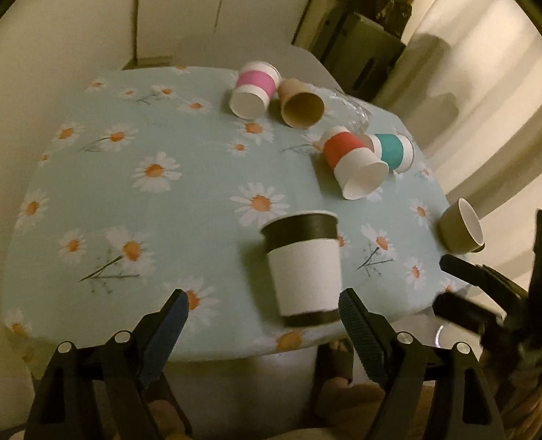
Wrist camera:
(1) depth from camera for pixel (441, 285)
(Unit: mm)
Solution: 286 mm from the camera.
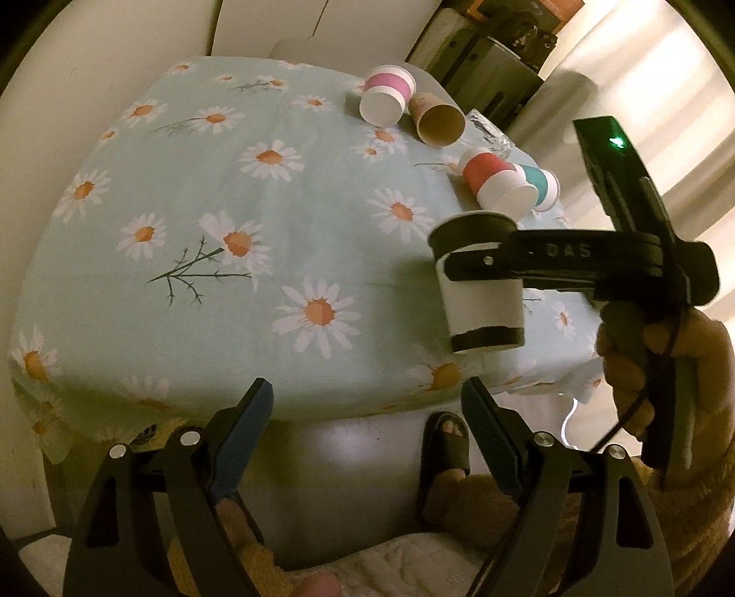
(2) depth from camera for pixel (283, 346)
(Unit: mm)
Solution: 163 mm from the camera.
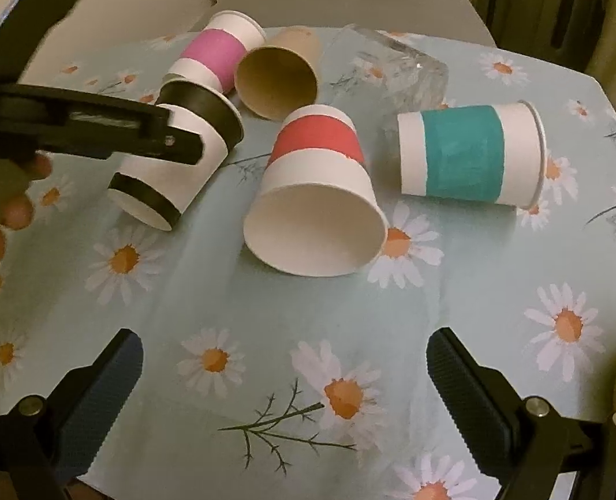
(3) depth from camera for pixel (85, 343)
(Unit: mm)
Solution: 197 mm from the camera.
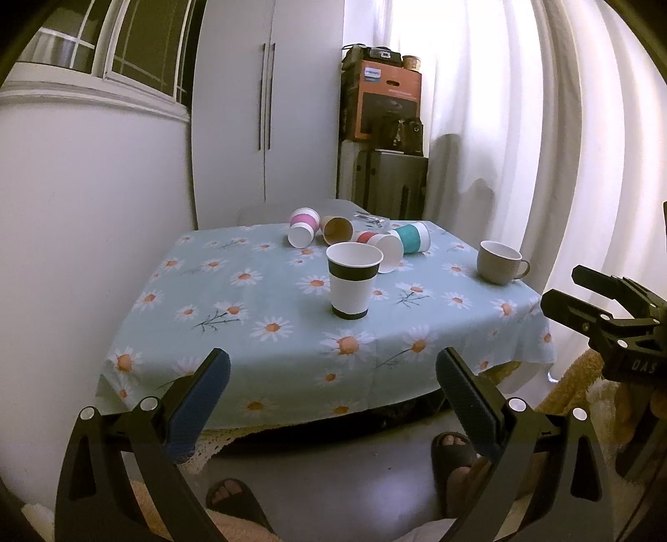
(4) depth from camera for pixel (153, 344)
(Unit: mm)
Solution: 278 mm from the camera.
